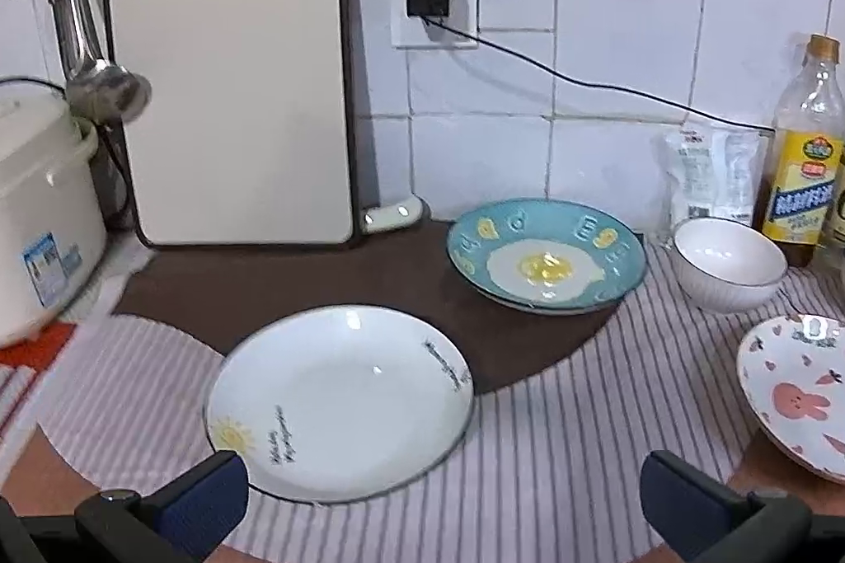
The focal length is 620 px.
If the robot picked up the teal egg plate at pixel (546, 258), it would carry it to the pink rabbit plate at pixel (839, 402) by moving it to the right in the frame.
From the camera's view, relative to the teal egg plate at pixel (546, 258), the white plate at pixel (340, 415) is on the left.
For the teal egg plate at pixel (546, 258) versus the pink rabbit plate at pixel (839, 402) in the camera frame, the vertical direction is up.
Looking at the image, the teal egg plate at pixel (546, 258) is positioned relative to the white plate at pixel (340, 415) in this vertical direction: up.
